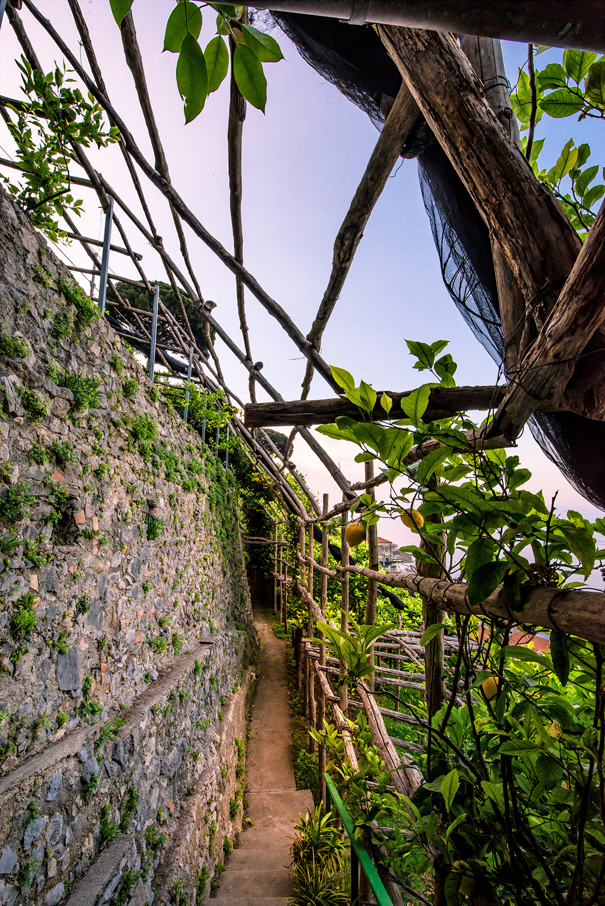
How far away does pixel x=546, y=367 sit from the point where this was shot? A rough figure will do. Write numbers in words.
five feet

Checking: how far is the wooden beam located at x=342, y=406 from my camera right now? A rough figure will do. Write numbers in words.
six feet

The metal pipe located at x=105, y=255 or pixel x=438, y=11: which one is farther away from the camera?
the metal pipe located at x=105, y=255

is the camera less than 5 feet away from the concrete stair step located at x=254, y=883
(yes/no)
no

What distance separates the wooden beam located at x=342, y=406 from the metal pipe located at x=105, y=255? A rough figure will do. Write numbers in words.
ten feet

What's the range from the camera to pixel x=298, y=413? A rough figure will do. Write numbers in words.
six feet

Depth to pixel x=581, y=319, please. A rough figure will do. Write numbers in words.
five feet

